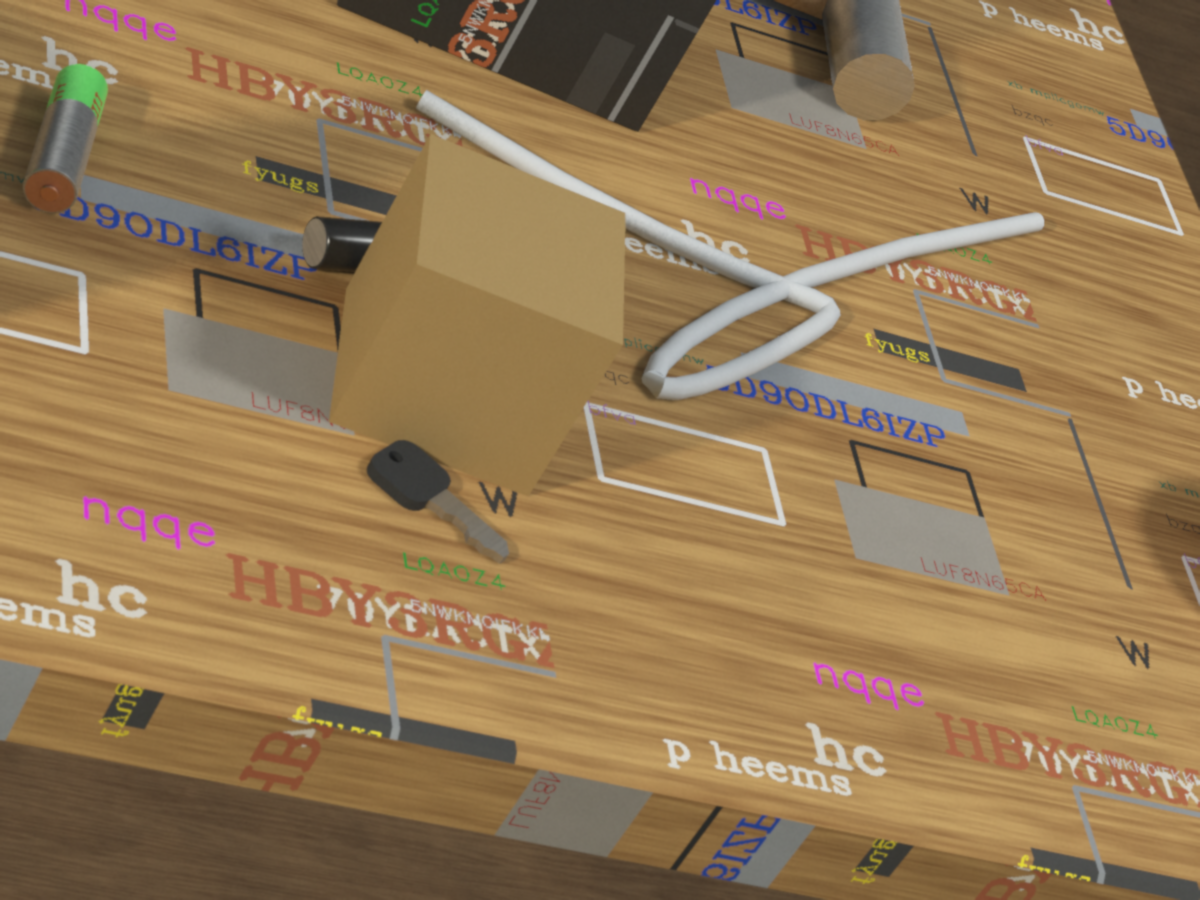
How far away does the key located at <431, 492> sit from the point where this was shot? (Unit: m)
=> ~0.803 m
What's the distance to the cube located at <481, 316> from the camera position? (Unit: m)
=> ~0.788 m
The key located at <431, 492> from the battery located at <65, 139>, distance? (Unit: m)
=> ~0.134 m
